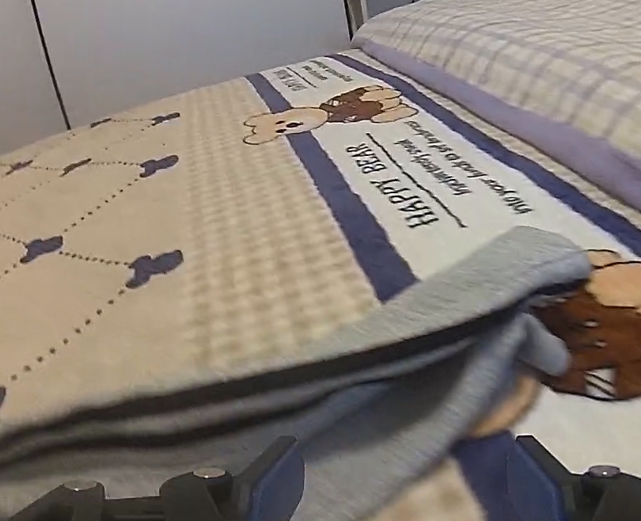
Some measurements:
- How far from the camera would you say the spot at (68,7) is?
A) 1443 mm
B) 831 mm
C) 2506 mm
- A
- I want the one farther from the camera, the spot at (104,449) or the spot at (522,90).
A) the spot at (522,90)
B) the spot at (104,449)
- A
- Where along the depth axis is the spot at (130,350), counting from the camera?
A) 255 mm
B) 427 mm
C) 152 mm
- B
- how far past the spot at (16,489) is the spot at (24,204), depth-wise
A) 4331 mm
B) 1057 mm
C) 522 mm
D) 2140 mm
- C
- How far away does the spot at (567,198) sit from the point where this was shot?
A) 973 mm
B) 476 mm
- B
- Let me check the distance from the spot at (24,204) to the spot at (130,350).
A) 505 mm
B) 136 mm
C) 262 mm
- A
